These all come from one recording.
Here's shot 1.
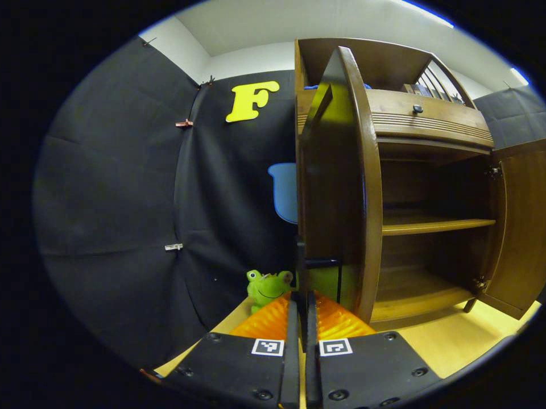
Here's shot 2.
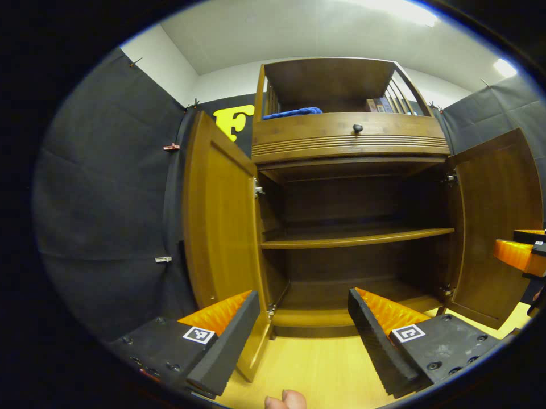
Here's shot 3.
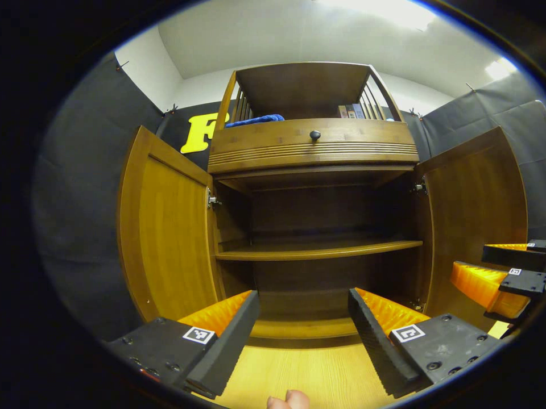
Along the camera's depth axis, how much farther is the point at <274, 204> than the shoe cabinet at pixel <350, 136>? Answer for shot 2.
26.3 centimeters

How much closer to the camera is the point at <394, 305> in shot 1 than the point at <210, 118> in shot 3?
64.1 centimeters

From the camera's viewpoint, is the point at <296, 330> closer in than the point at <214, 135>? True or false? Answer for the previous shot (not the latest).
false

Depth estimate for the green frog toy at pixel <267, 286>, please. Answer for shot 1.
49.2 centimeters

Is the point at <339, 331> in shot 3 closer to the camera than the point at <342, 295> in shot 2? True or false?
true

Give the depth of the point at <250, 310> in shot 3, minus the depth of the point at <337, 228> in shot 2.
-66.8 centimeters

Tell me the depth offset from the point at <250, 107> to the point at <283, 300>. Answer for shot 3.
-16.0 centimeters

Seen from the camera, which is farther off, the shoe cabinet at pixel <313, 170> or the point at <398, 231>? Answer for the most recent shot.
the point at <398, 231>

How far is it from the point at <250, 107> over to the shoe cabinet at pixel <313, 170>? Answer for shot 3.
70.1 centimeters

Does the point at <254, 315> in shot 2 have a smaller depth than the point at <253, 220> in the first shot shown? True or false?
true

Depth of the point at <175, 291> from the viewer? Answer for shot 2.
86.3 centimeters

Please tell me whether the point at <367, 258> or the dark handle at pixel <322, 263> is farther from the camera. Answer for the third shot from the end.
the dark handle at pixel <322, 263>

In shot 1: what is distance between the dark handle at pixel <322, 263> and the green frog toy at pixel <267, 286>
43.1 centimeters

